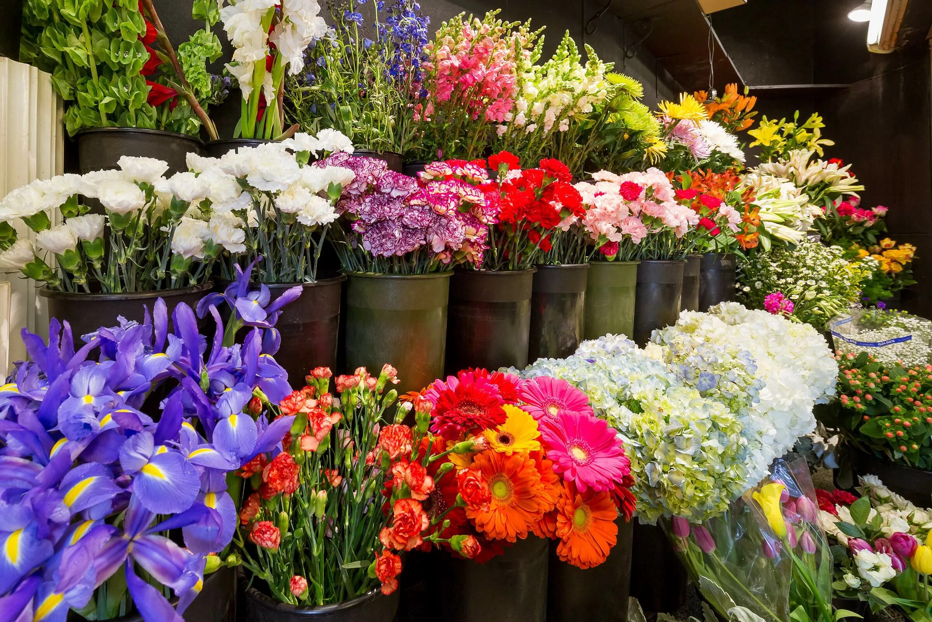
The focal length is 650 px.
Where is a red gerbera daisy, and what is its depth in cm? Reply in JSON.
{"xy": [464, 406], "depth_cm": 85.7}
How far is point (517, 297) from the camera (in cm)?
119.5
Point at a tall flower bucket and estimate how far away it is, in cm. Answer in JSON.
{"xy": [114, 306], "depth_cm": 77.6}
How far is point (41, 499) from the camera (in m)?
0.47
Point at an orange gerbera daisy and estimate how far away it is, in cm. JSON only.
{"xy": [508, 495], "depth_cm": 80.5}
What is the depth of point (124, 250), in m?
0.78
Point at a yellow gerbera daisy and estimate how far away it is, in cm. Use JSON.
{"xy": [515, 433], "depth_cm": 84.6}
